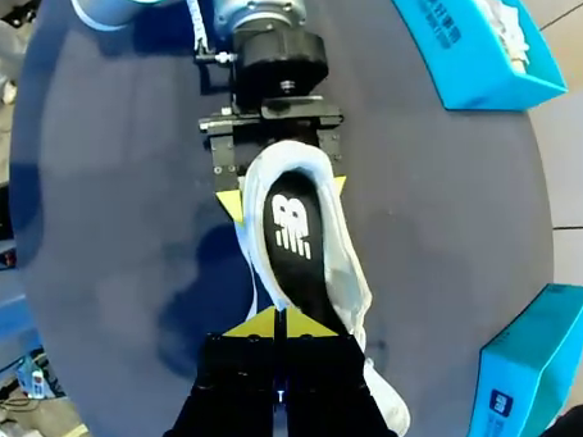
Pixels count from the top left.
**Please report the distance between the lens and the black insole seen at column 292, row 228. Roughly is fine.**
242 millimetres.

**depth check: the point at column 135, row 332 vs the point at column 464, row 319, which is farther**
The point at column 464, row 319.

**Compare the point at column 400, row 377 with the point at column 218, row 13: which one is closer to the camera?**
The point at column 218, row 13.

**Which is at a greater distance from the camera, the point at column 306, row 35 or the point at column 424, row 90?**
The point at column 424, row 90.

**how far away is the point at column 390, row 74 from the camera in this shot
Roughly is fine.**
324 millimetres.

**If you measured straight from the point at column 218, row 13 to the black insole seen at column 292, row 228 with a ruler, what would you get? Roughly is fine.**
219 millimetres.

